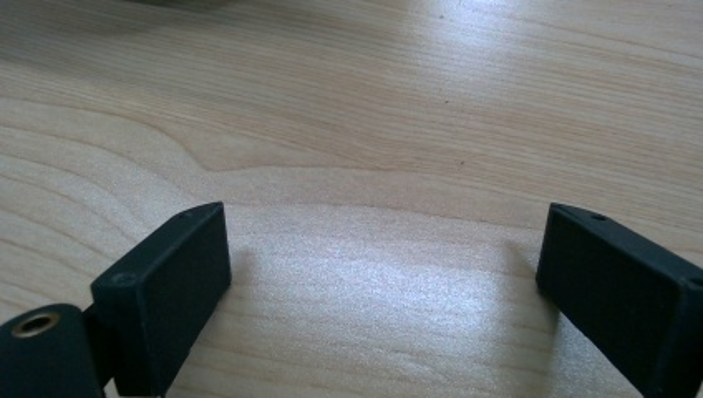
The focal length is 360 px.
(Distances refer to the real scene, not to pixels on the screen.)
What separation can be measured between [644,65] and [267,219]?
15.4cm

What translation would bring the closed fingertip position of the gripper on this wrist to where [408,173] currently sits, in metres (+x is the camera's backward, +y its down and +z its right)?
(-0.004, -0.017, 0.010)

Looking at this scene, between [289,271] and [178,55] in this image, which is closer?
[289,271]

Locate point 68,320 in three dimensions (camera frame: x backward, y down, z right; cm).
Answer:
(-5.4, 1.8, -4.2)

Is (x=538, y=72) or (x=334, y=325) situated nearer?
(x=334, y=325)

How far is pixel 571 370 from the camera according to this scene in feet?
0.292

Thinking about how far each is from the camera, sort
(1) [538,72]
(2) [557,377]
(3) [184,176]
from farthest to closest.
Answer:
(1) [538,72], (3) [184,176], (2) [557,377]

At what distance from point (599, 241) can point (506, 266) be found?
0.110 ft

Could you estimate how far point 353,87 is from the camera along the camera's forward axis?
13.4 cm

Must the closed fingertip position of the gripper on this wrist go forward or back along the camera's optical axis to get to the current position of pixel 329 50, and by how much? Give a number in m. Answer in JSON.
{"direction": "forward", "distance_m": 0.031}

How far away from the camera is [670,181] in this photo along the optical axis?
115 mm

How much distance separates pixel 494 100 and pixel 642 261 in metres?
0.083

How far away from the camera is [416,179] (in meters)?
0.115

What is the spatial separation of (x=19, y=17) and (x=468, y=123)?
0.628ft

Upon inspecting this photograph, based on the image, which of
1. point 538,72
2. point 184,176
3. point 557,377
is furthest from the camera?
point 538,72

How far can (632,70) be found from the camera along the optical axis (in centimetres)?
13.7

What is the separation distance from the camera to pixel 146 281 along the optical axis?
0.058 metres

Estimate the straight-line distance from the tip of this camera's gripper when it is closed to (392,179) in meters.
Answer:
0.015

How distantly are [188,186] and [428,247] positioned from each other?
7.7 cm

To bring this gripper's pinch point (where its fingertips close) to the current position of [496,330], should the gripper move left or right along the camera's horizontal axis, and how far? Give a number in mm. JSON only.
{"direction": "right", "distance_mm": 29}

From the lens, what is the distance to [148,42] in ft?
0.478

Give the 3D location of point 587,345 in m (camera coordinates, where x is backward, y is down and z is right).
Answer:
(-0.092, 0.038, 0.061)

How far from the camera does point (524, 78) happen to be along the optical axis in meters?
0.136

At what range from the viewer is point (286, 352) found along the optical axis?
9.1cm

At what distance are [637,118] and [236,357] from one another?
152 millimetres

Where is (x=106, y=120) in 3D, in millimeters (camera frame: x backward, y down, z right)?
(-127, -28, -86)

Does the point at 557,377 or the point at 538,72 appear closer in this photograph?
the point at 557,377
